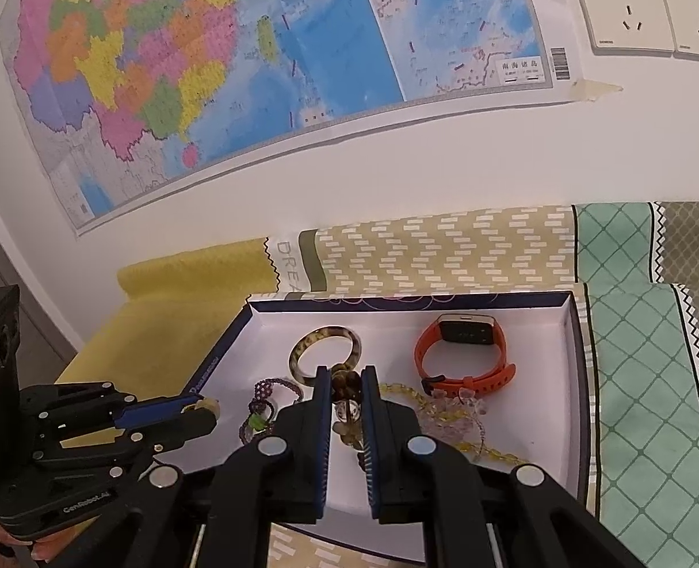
Prompt: need distance the spot at (172,390) to the spot at (533,121)
a. 43.3 cm
b. 21.1 cm
Response: a

Prompt: From where the camera is, is the spot at (533,121) the more distant one compared to the spot at (239,382)?
a. No
b. Yes
Response: a

Prompt: Depth of the spot at (398,478) from the viewer?
a. 6.8 cm
b. 48.3 cm
c. 13.1 cm
d. 25.1 cm
Response: a

Prompt: Is the spot at (172,390) located more distant from the camera compared to the spot at (592,266)?
a. Yes
b. No
Response: a

Prompt: Which lies at a shorter distance from the camera: the spot at (247,453) or the spot at (612,229)?
a. the spot at (247,453)
b. the spot at (612,229)
Response: a

